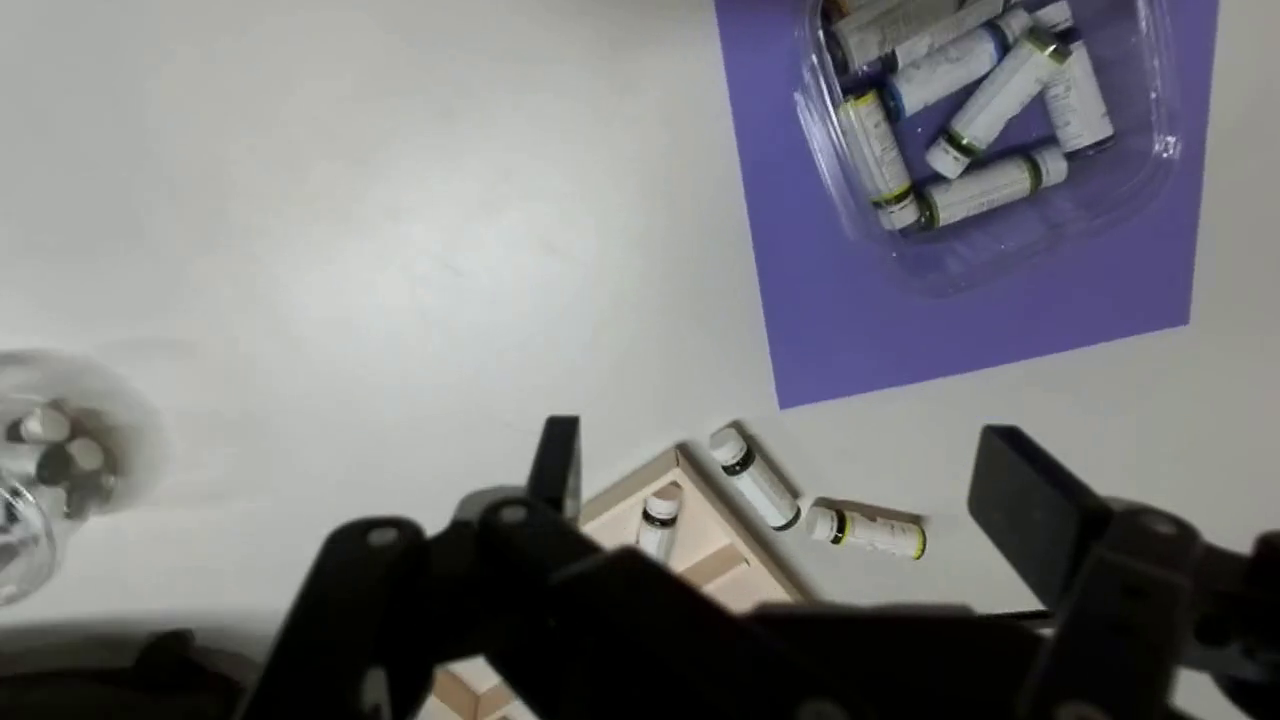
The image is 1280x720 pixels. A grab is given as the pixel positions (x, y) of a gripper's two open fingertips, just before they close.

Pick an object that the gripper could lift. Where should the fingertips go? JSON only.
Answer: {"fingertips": [[718, 536], [753, 515]]}

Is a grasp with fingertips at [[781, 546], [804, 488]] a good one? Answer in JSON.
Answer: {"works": false, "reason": "slips"}

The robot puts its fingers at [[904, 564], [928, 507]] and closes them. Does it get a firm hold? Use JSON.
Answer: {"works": true}

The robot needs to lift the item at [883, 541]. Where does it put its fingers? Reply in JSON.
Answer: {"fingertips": [[820, 550], [866, 487]]}

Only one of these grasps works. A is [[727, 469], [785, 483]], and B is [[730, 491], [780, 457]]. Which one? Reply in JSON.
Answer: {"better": "B", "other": "too_narrow"}

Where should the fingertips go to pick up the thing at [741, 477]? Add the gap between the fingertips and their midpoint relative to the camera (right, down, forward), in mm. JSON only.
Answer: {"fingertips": [[730, 489], [778, 457]], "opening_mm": 39, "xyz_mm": [73, 73, 486]}

